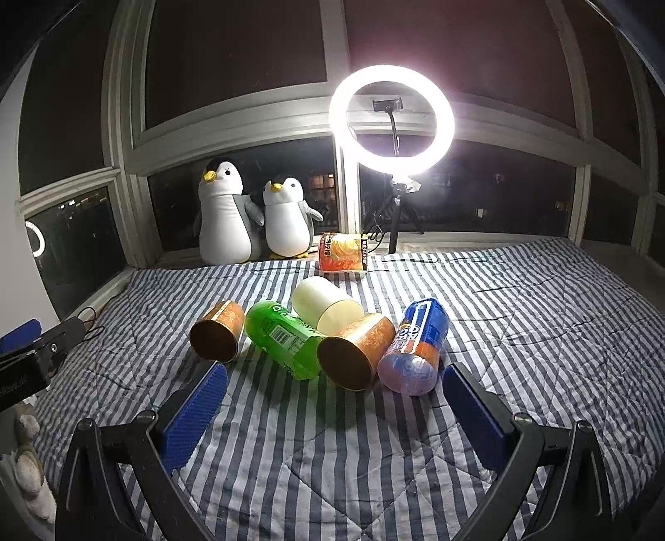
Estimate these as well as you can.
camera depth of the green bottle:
0.297 meters
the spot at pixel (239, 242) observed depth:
0.629 meters
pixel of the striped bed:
(519, 299)
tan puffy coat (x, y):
can't see any tan puffy coat
